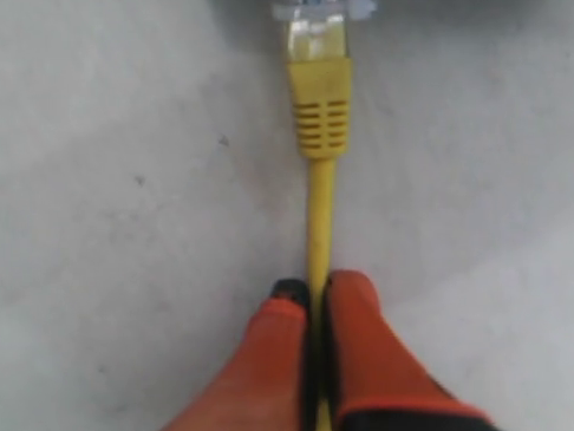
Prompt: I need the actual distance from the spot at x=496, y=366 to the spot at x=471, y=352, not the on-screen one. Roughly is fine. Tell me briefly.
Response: Looks like 1 cm.

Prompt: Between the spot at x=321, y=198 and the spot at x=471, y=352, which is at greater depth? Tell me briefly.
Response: It's the spot at x=471, y=352.

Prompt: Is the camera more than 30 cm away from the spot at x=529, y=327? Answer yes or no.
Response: No.

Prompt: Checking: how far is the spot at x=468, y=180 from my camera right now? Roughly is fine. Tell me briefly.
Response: 14 cm or so.

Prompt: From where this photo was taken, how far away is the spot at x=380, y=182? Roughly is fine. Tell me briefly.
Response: Roughly 13 cm.

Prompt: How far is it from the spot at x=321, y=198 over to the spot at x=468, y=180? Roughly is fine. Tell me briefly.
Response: approx 5 cm

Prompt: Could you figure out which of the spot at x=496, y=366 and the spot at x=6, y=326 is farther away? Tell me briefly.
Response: It's the spot at x=496, y=366.

